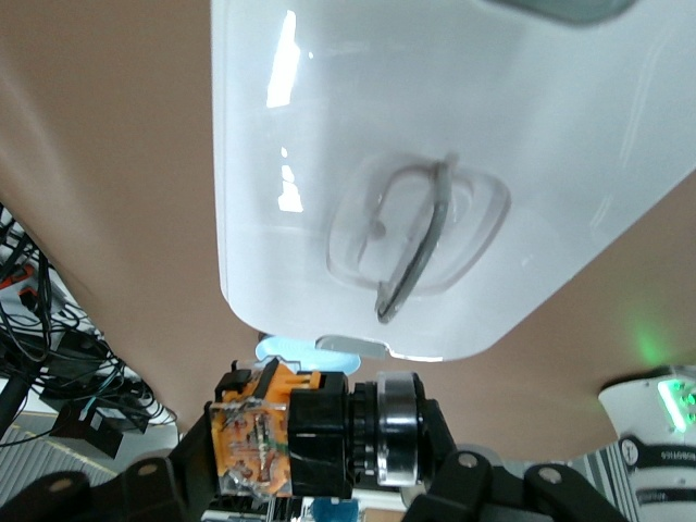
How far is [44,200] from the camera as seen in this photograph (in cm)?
47.4

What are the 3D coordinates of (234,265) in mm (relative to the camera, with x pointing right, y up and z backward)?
(-81, -2, -292)

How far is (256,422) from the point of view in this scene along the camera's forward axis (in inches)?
4.99

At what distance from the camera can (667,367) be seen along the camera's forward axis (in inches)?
27.83

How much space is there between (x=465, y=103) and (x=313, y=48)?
0.07 m

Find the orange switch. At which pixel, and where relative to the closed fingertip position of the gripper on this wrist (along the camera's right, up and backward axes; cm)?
[253,439], offset (-1.9, 0.6, 3.6)

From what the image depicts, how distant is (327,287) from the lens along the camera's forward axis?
307 mm

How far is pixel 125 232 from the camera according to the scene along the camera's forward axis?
1.678 feet

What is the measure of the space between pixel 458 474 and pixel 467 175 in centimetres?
15.2

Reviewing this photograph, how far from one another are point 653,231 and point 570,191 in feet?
1.04

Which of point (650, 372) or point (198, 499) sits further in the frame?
point (650, 372)

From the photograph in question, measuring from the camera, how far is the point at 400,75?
17.5cm

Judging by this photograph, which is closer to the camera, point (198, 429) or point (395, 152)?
point (198, 429)

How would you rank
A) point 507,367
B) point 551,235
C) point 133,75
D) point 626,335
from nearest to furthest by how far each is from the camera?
1. point 551,235
2. point 133,75
3. point 626,335
4. point 507,367

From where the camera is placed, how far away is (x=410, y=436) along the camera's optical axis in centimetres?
12.6

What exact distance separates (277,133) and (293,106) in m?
0.02

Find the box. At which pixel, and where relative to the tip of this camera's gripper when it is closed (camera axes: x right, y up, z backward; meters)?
(359,109), offset (0.015, 0.129, -0.026)

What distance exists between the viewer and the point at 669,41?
156 millimetres

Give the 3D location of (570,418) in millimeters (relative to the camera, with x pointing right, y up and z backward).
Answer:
(497, -351, -942)
